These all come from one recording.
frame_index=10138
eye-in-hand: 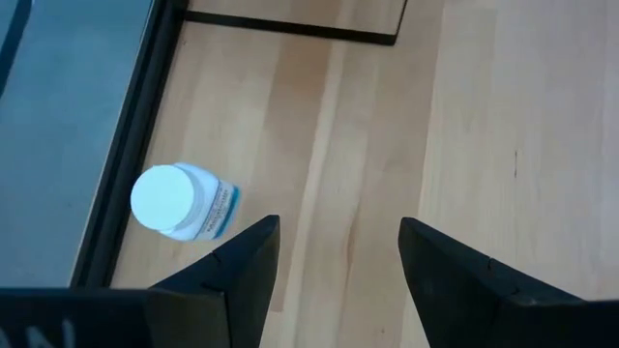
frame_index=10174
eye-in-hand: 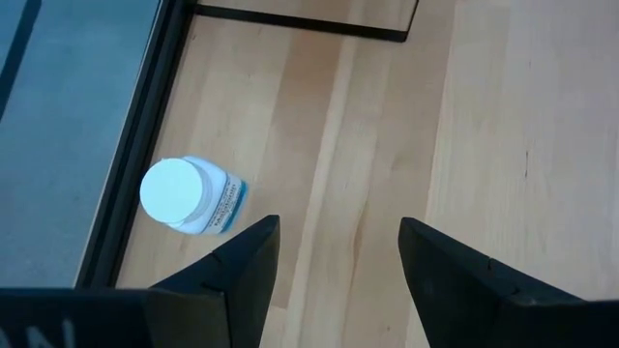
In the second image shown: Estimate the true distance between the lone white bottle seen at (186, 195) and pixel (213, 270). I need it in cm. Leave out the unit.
13.0
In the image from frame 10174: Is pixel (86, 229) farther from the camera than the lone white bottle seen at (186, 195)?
Yes
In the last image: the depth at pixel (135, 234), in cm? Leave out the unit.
26.6
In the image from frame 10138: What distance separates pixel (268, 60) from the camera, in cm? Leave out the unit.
28.4
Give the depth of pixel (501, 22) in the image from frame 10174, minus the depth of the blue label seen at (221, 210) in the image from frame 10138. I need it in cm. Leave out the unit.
4.3
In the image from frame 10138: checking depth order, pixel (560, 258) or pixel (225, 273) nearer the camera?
pixel (225, 273)
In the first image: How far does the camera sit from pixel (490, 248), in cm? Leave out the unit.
24.7
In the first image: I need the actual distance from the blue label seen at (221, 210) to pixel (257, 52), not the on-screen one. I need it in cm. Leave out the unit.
15.0
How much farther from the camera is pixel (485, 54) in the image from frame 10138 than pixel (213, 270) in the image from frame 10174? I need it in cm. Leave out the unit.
20.7
